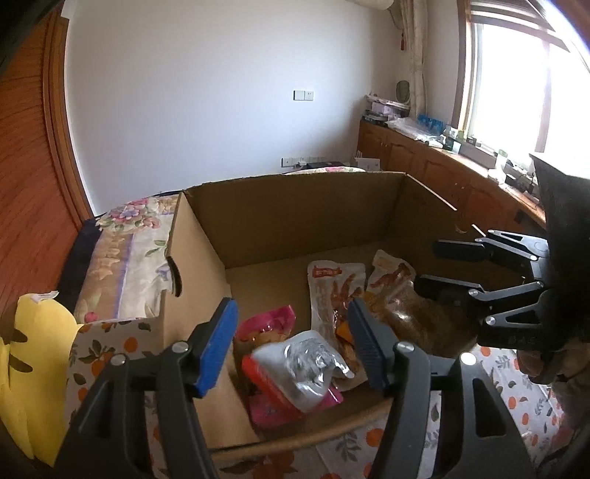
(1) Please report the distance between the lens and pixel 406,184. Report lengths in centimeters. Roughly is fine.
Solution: 30
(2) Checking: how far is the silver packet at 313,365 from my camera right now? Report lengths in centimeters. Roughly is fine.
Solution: 17
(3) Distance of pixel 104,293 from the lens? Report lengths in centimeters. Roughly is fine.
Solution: 46
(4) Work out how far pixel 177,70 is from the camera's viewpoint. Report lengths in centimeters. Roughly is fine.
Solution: 110
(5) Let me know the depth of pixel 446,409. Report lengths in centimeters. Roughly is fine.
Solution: 5
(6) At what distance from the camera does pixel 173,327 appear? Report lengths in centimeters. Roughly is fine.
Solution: 11
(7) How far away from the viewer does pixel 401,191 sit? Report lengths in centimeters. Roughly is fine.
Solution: 31
